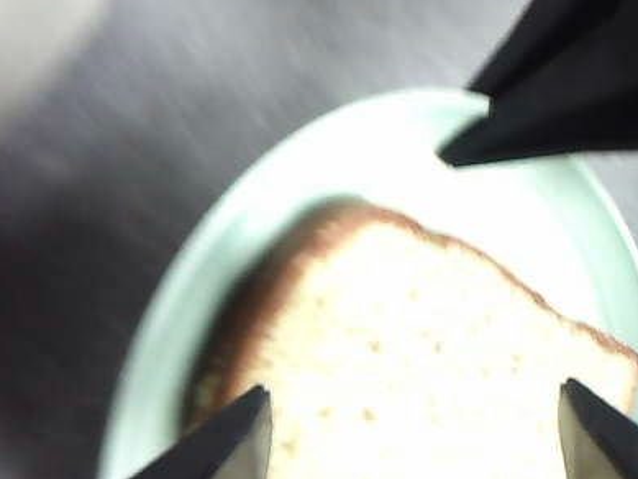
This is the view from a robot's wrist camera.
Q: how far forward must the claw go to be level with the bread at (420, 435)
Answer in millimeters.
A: Along where the gripper points, the separation between its tips and the bread at (420, 435) is 50 millimeters.
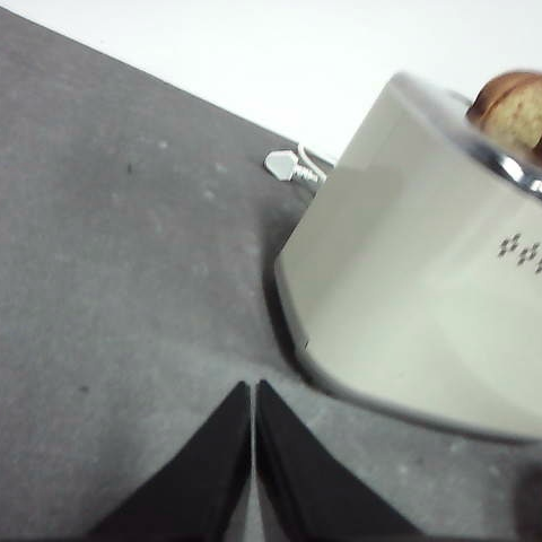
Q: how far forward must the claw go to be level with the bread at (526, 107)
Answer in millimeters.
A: Along where the gripper points, the separation between its tips and the bread at (526, 107) is 245 millimeters.
